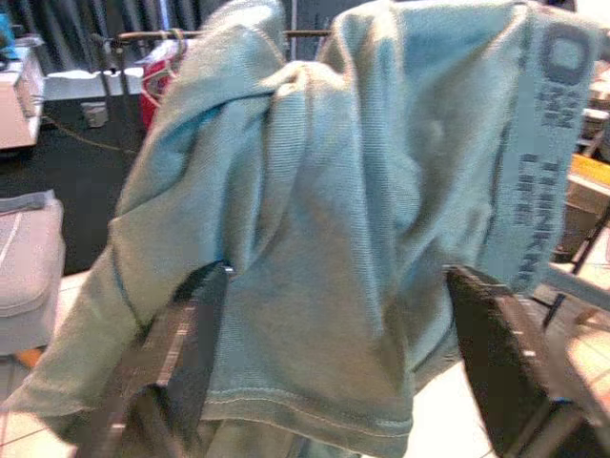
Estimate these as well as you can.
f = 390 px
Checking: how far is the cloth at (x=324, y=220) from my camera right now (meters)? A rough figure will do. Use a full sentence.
Along the camera's viewing axis, the cloth at (x=324, y=220) is 0.11 meters out.
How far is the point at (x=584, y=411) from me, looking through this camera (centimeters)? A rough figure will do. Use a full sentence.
Looking through the camera, the point at (x=584, y=411) is about 6 centimeters away.
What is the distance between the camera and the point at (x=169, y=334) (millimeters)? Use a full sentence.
Seen from the camera, the point at (x=169, y=334) lies at a depth of 77 millimeters.
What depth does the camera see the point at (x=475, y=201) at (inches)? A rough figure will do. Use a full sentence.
The z-distance from the camera to the point at (x=475, y=201) is 5 inches.
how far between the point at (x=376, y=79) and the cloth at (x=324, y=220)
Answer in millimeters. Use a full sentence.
As the crow flies, the point at (x=376, y=79) to the cloth at (x=324, y=220) is 45 millimeters.
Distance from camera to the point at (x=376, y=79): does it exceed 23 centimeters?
no
